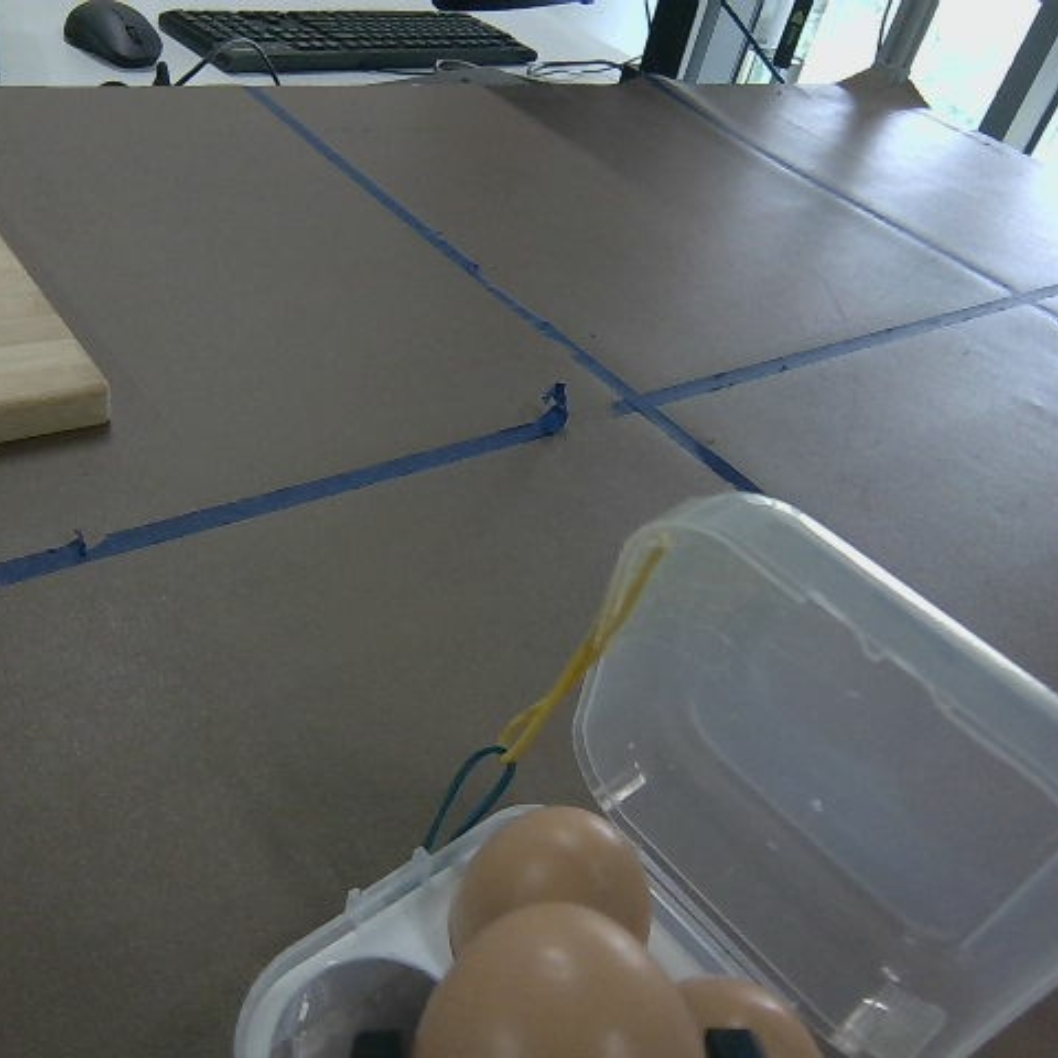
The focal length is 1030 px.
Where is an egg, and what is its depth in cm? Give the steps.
Position in the image: (563, 854)
Edges: (462, 881), (643, 871)
Size in pixels = √((643 − 462)² + (881 − 871)²) = 181 px
Actual size ≈ 4.0 cm
Depth = focal length × actual size ÷ size in pixels = 1030 × 4.0 ÷ 181 = 22.8 cm
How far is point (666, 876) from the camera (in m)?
0.245
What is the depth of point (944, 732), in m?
0.185
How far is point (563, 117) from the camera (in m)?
0.808
